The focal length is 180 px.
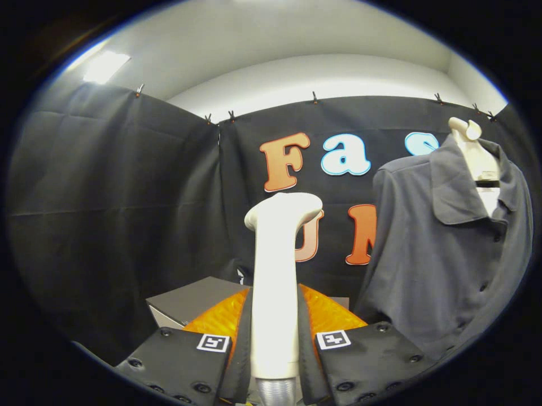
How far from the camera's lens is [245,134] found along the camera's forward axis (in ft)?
3.383

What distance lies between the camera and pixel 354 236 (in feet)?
2.505

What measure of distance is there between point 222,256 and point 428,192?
1.058 m

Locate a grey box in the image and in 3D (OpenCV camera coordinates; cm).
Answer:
[190,302], at (-24.5, 34.4, 42.9)

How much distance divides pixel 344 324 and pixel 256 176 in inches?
37.83

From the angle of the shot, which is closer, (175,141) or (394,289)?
(394,289)

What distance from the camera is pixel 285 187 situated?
3.005 feet

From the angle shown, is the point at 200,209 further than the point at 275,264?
Yes

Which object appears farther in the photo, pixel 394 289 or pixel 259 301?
pixel 394 289

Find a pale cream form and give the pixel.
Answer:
(475, 149)

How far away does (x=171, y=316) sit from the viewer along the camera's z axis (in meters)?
0.326

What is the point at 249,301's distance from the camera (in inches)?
4.16

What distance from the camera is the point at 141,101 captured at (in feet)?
1.874

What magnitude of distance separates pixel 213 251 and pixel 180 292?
1.595 ft

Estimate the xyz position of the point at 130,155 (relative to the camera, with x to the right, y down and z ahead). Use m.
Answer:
(-0.614, -0.237, 0.583)

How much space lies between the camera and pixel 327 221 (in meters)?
0.822

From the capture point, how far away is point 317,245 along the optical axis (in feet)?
2.754

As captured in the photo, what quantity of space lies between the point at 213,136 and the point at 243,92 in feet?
2.057

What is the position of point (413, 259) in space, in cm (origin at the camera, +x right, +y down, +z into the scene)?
(18.6, 8.4, 17.0)
